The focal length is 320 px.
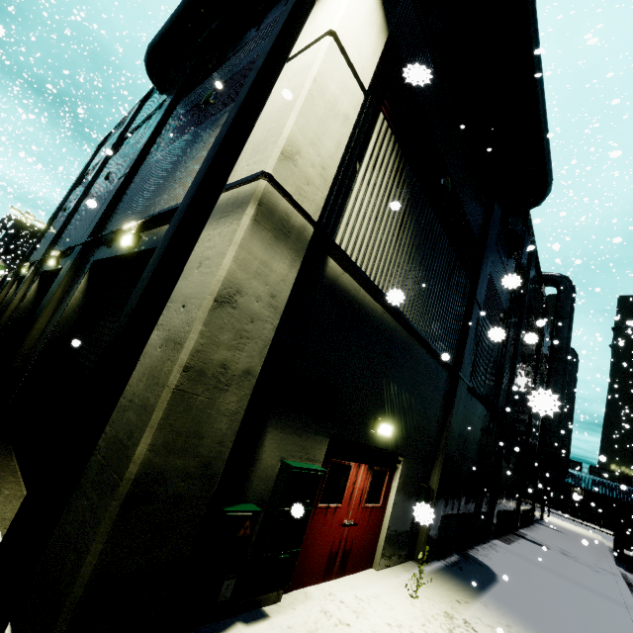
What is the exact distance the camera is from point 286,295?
395 centimetres

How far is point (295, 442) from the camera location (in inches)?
178

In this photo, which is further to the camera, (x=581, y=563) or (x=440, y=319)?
(x=581, y=563)

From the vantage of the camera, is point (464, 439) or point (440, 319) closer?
point (440, 319)

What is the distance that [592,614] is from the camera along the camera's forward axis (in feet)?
28.1

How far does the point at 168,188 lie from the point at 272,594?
745 cm

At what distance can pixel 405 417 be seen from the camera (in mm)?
7141

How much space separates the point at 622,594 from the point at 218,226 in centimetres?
1884

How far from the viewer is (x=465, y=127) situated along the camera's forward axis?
365 inches

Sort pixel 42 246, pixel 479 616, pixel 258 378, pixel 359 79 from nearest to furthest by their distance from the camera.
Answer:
pixel 258 378 < pixel 359 79 < pixel 479 616 < pixel 42 246

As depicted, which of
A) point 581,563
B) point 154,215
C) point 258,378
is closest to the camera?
point 258,378

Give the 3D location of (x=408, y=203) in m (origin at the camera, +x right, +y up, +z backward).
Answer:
(1.95, 2.39, -6.67)

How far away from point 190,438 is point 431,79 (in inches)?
338

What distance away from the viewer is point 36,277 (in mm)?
13930

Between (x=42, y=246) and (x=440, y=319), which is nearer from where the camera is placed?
(x=440, y=319)

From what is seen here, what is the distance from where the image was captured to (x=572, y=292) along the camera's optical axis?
2002cm

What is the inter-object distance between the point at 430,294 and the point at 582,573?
49.3ft

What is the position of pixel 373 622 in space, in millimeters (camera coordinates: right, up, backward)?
(856, -4609, -4766)

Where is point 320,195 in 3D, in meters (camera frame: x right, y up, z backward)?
(0.06, 1.65, -4.31)

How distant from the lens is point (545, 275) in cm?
2123

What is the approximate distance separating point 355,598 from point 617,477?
3471 inches

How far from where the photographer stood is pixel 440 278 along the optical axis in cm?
821

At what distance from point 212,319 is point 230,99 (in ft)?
19.4
